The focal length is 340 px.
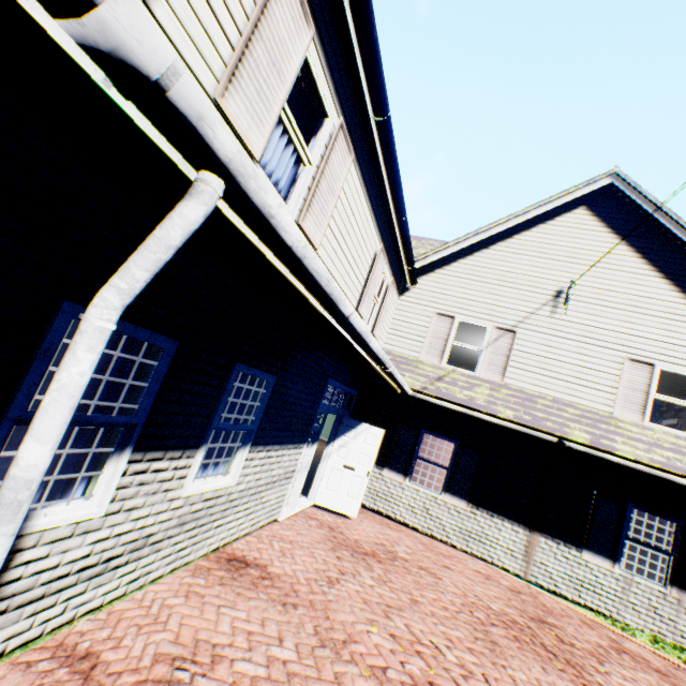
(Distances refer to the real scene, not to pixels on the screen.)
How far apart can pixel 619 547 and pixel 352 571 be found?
6779 millimetres

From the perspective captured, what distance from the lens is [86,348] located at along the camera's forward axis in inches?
53.1

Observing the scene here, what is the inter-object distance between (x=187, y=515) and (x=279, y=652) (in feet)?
5.65

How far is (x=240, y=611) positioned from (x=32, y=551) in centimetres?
232

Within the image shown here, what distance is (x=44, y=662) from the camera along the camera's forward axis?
8.54 ft

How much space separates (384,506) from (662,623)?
6.41 metres

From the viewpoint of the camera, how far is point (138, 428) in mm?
3012

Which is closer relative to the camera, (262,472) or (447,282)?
(262,472)

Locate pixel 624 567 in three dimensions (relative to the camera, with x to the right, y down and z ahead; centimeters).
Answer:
(899, 718, 1096)

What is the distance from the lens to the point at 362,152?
577cm

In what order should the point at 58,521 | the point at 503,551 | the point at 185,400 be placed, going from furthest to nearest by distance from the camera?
the point at 503,551
the point at 185,400
the point at 58,521

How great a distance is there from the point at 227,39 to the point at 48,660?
5121 millimetres

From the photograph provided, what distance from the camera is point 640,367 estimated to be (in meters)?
8.80

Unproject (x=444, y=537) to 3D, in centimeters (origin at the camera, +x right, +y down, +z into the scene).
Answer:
(267, 513, 905)

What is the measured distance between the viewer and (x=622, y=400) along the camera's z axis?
873cm

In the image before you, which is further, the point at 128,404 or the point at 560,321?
the point at 560,321

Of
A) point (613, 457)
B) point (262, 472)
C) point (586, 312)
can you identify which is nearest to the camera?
point (262, 472)

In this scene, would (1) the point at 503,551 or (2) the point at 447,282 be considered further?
(2) the point at 447,282

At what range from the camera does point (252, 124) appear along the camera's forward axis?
317cm

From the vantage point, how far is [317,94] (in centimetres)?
424

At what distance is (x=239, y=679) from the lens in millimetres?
3002

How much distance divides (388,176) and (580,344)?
7.06 metres

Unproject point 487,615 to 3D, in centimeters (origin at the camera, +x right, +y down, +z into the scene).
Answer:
(243, 460, 579)
